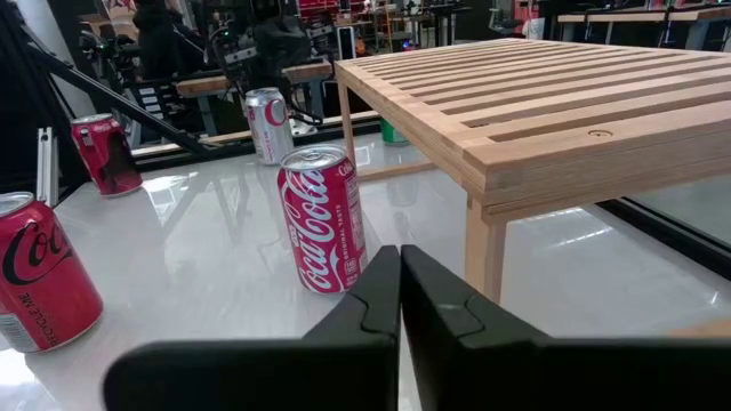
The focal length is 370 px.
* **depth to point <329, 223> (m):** 0.300
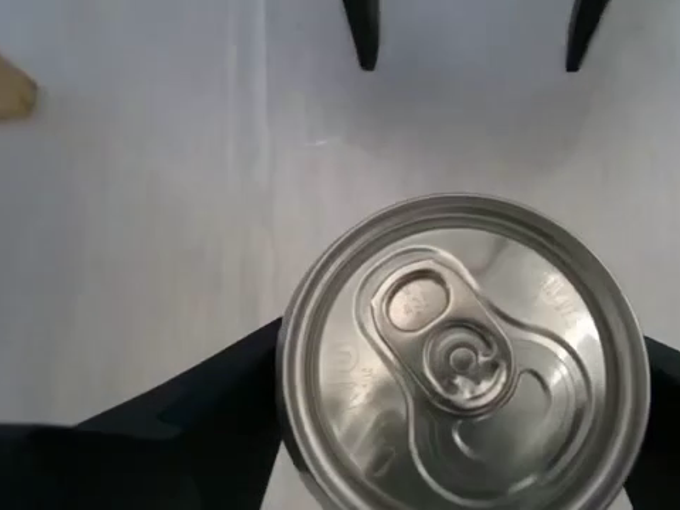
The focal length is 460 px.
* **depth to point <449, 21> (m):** 0.226
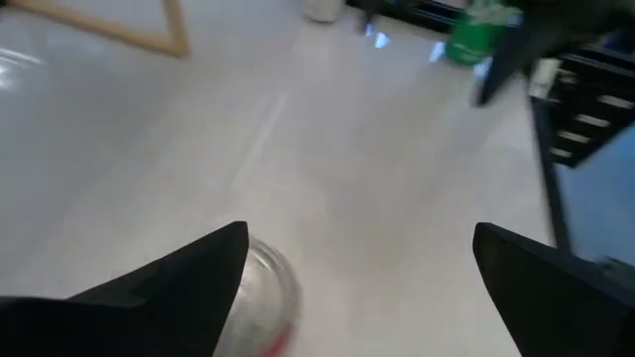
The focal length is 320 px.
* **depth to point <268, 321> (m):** 0.241
